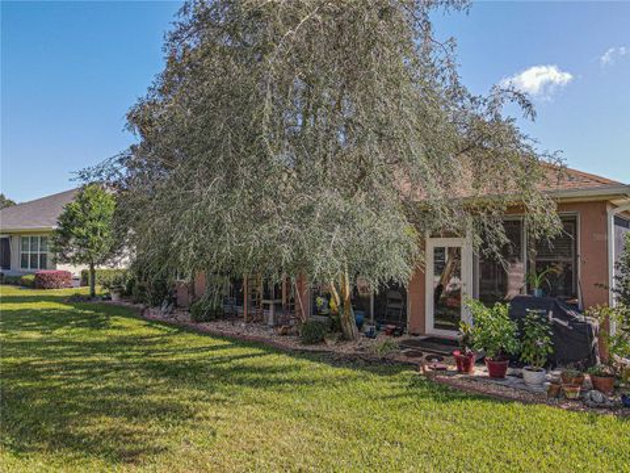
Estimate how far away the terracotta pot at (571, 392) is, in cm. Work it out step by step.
Edges: (562, 389), (581, 389)
Real span: about 26.4 cm
Span in the image = 581 - 562 = 19 px
Focal length: about 410 px
Distance from the camera = focal length * real span / span in the image = 410 * 26.4 / 19 = 569.7 cm
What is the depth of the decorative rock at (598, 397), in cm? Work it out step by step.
Edges: (587, 393), (606, 401)
Real span: about 28.3 cm
Span in the image = sqrt((606 - 587)^2 + (401 - 393)^2) = 21 px
Distance from the camera = focal length * real span / span in the image = 410 * 28.3 / 21 = 552.5 cm
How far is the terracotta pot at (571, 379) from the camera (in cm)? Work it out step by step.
Edges: (560, 377), (584, 379)
Real span: about 34.6 cm
Span in the image = sqrt((584 - 560)^2 + (379 - 377)^2) = 24 px
Distance from the camera = focal length * real span / span in the image = 410 * 34.6 / 24 = 591.1 cm
